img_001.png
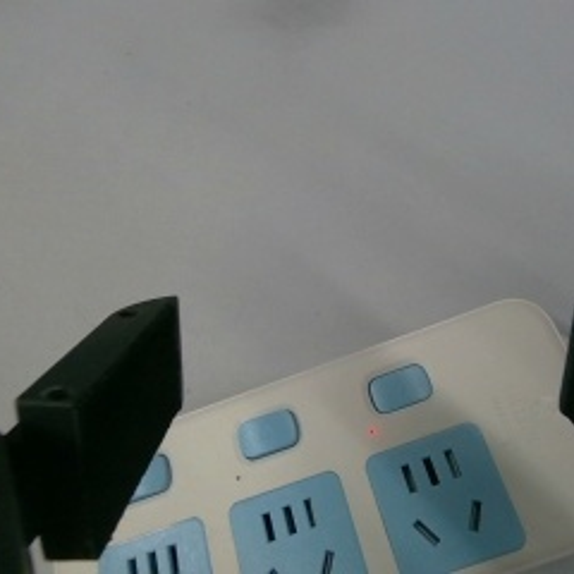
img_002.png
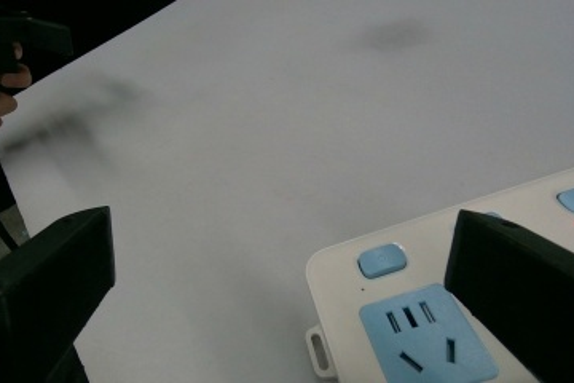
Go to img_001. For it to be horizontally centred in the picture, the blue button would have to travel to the left.
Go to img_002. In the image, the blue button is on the right.
